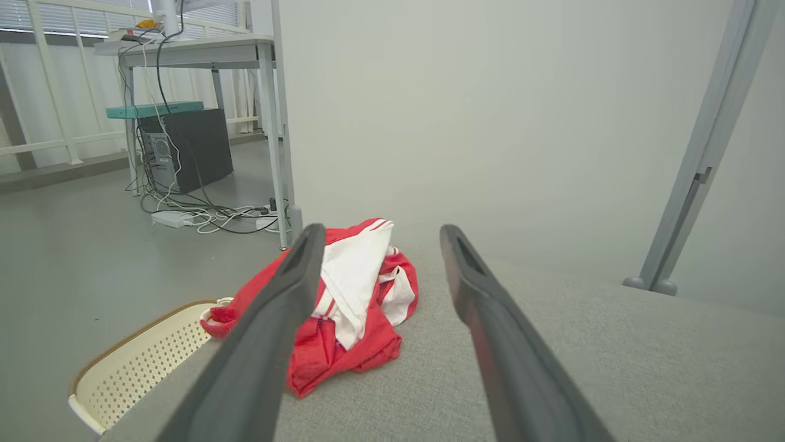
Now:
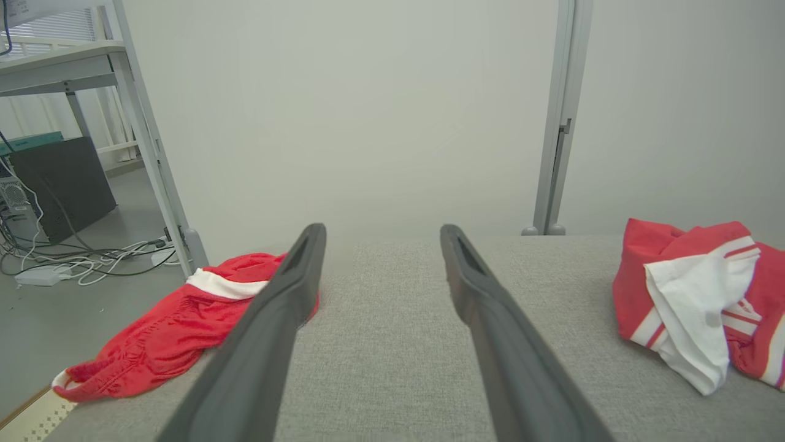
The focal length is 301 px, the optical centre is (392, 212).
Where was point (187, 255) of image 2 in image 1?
[286, 225]
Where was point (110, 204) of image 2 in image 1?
[229, 168]
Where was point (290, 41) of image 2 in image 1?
[418, 50]
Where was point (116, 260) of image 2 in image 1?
[228, 218]
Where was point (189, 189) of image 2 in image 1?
[301, 171]
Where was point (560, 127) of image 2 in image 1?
[697, 175]
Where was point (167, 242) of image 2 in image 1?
[270, 211]
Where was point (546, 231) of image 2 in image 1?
[652, 285]
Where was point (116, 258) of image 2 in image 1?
[229, 216]
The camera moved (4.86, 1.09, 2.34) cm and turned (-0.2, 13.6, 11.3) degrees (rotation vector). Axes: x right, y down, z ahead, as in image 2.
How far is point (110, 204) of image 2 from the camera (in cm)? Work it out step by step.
In image 1: (229, 168)
Lens distortion: too large to triangulate
Depth by eye ≈ 172.6 cm
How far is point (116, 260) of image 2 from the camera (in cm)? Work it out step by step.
In image 1: (228, 218)
Lens distortion: too large to triangulate
Depth by eye ≈ 119.7 cm
